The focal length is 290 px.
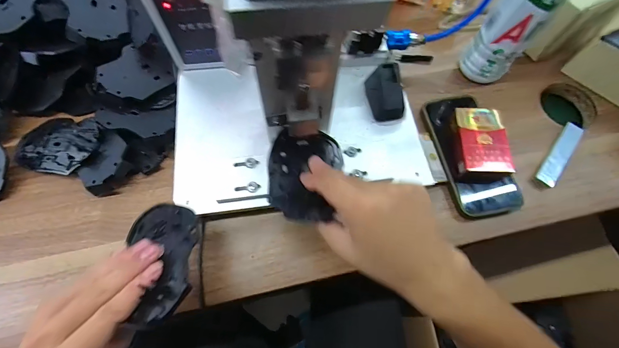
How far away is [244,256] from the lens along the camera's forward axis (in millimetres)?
336

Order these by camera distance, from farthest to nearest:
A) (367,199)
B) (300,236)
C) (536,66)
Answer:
(536,66) → (300,236) → (367,199)

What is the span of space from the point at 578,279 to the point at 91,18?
1206mm

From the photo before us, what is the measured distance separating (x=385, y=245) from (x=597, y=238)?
86.9cm

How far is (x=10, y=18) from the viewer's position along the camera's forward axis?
0.355 metres

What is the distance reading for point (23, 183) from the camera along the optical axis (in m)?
0.358

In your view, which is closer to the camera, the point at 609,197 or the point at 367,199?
the point at 367,199

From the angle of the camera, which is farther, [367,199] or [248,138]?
[248,138]

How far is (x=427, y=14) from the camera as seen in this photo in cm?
48.5

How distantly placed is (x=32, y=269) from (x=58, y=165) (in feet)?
0.399

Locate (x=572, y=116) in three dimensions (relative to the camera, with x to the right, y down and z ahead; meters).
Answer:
(0.410, -0.090, 0.451)

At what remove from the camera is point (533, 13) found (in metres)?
0.329

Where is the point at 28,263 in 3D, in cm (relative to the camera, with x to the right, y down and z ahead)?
(-31.4, 9.9, 32.3)

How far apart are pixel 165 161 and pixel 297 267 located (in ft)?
0.711

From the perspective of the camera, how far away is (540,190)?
0.370 m

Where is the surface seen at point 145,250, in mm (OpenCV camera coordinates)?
(-140, 65, 247)

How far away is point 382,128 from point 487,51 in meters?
0.180

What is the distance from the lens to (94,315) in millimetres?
215

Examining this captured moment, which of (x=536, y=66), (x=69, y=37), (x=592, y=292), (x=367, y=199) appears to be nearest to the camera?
(x=367, y=199)

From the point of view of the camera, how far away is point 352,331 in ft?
1.846

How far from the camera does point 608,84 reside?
424mm

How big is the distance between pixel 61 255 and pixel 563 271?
1.139 metres
